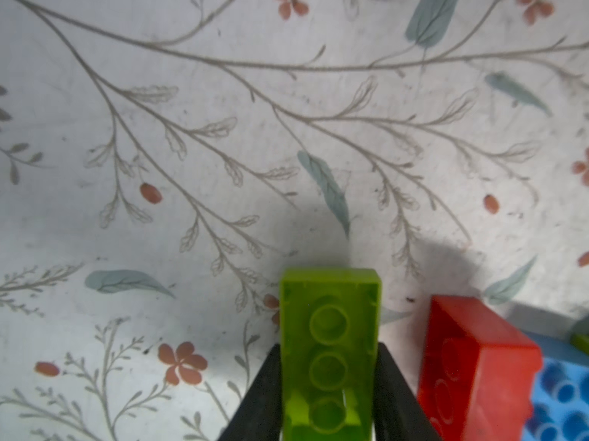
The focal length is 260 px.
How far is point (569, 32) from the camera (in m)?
0.09
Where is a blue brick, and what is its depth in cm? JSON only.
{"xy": [574, 395], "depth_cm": 8.8}
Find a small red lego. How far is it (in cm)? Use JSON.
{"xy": [482, 362], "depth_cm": 7.5}
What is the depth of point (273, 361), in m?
0.08
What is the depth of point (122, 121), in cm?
8.8
